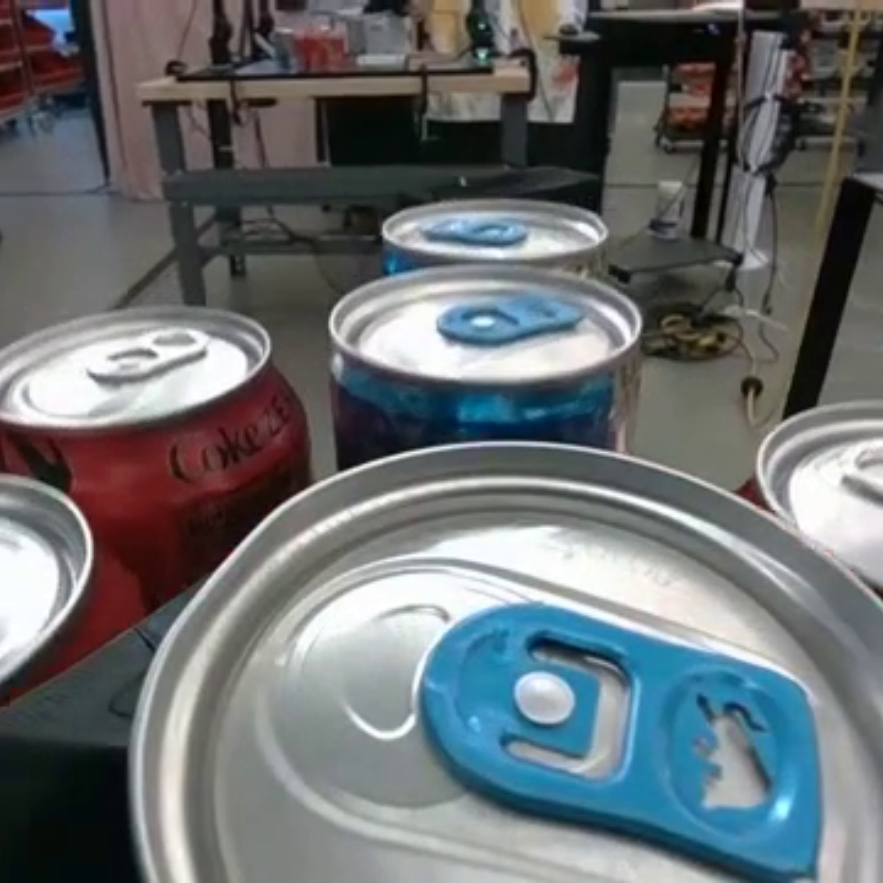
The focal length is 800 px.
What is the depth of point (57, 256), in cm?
339.3
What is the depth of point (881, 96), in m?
3.345
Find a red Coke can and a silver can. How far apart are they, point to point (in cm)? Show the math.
Red Coke can: at (141, 408), depth: about 13.1 cm
Silver can: at (467, 231), depth: about 18.1 cm
Offset across the image: about 7.1 cm
Depth offset = 18.1 - 13.1 = 5.0 cm
Total distance = sqrt(offset across the image^2 + depth offset^2) = sqrt(7.1^2 + 5.0^2) = 8.7 cm
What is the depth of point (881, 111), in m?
3.368
